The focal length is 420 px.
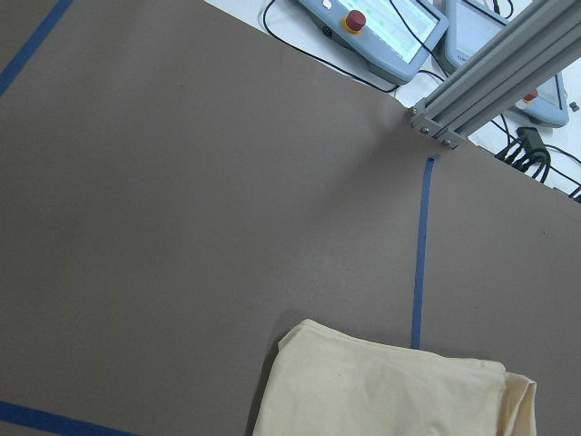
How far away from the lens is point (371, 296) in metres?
0.390

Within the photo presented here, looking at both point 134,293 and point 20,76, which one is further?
point 20,76

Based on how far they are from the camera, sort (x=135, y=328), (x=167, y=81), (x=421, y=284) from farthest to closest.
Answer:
(x=421, y=284)
(x=167, y=81)
(x=135, y=328)

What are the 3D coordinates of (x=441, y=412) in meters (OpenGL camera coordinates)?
(0.132, -0.169, -0.370)

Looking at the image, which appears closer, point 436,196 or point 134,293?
point 134,293

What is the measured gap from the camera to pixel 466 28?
806mm

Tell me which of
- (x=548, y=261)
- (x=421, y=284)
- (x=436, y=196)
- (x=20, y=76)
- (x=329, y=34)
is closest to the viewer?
(x=20, y=76)

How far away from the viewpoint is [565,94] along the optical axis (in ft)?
2.823

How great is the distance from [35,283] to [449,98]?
42.1 centimetres

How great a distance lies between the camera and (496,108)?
452 mm

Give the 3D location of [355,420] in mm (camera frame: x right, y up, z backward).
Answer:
(51, -158, -334)

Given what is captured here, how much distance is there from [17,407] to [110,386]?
2.05 inches

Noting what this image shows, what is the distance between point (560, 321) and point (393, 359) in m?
0.249

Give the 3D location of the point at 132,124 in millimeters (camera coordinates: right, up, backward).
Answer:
(-134, 81, -356)

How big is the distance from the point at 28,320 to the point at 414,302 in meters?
0.320

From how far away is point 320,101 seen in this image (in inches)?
18.11

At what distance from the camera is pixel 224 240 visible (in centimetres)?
35.1

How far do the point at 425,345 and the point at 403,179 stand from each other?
0.178 m

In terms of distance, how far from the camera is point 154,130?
36.3 cm

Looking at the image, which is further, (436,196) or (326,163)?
(436,196)

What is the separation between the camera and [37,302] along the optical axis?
0.278 metres

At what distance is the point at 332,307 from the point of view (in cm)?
36.9

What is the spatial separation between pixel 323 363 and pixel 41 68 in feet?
1.088
